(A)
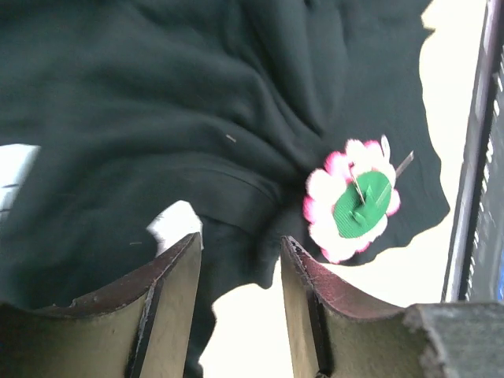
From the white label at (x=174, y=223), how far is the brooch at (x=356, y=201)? The distance is about 9.6 cm.
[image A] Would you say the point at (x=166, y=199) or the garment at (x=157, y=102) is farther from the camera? The point at (x=166, y=199).
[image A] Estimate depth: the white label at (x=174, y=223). About 16.1 cm from the camera.
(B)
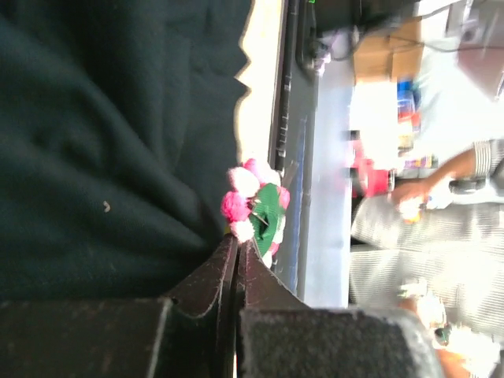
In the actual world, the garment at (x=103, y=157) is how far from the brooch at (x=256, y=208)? It's about 7.4 cm.
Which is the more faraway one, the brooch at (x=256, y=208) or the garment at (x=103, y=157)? It would be the brooch.
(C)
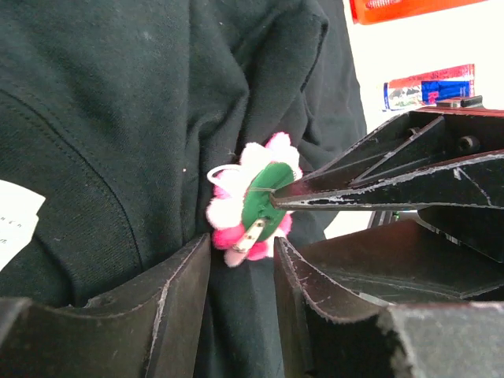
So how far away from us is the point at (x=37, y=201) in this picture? It's 9.4 cm away.
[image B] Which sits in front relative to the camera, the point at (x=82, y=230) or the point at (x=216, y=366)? The point at (x=216, y=366) is in front.
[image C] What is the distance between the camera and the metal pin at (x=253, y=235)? About 14.8 cm from the camera.
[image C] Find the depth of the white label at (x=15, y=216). About 8.9 cm from the camera.
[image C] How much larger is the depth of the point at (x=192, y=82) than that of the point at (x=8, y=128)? by 4.5 cm
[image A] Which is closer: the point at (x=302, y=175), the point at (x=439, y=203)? Going with the point at (x=302, y=175).
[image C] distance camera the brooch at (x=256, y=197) Roughly 14.8 cm from the viewpoint.
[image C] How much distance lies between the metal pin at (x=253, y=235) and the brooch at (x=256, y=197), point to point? approx 1.8 cm
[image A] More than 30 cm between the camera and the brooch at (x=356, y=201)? No.
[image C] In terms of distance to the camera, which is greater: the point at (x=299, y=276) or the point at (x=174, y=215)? It's the point at (x=174, y=215).
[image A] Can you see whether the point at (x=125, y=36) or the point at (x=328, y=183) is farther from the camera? The point at (x=328, y=183) is the more distant one.
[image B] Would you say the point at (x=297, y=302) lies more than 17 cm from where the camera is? No.
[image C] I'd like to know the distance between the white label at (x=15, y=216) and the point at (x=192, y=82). I get 8.1 cm.
